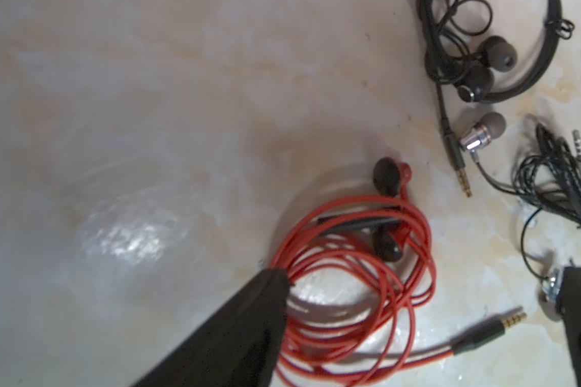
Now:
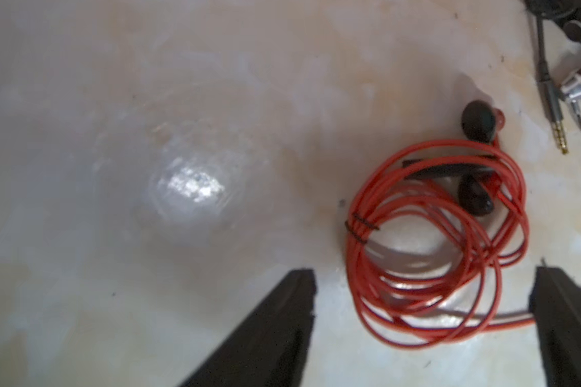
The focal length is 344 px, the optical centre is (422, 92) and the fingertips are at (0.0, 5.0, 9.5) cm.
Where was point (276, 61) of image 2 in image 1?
[193, 137]
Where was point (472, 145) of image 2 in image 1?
[380, 199]
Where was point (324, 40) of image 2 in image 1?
[241, 114]
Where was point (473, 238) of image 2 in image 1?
[387, 283]
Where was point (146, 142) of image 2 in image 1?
[63, 223]
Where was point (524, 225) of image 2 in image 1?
[432, 267]
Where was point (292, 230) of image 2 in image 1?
[211, 294]
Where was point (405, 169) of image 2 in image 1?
[320, 226]
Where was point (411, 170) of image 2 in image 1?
[326, 226]
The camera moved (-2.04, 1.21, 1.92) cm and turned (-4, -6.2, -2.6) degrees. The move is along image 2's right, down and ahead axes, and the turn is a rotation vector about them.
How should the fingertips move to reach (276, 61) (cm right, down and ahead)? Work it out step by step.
Same point in image 1: (193, 137)
Lens distortion: small, but non-square pixels can throw off triangulation
Depth ≈ 11.2 cm
Right of the camera = (x - centre x) · depth / focal length = (276 - 422) · 11.2 / 344 = -4.8 cm
Down from the camera = (y - centre y) · depth / focal length = (61 - 92) · 11.2 / 344 = -1.0 cm
From the fingertips = (right, down, depth) - fingertips = (-4.8, -1.0, 11.2) - (0.0, 5.0, 9.5) = (-4.8, -6.0, 1.7) cm
Would the fingertips close on that exact spot? no
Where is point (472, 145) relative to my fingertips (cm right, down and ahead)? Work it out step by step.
Same point in image 1: (380, 199)
Lens distortion: small
Corrected for the turn = (380, 199) rotated by (4, 6.2, 2.6) degrees = (414, 171)
Disparity in x = 414 - 472 = -58 px
Pixels from centre = 414 - 422 = -8 px
Depth = (focal length · move right - pixels from centre · move ahead) / disparity = (344 · (-2.04) - (-8) · 1.92) / (-58) = (-701.76 - (-15.36)) / (-58) = -686.4 / (-58) = 11.8 cm
Right of the camera = (x - centre x) · depth / focal length = (472 - 422) · 11.8 / 344 = 1.7 cm
Down from the camera = (y - centre y) · depth / focal length = (145 - 92) · 11.8 / 344 = 1.8 cm
From the fingertips = (right, down, depth) - fingertips = (1.7, 1.8, 11.8) - (0.0, 5.0, 9.5) = (1.7, -3.2, 2.3) cm
Would the fingertips close on that exact spot? no
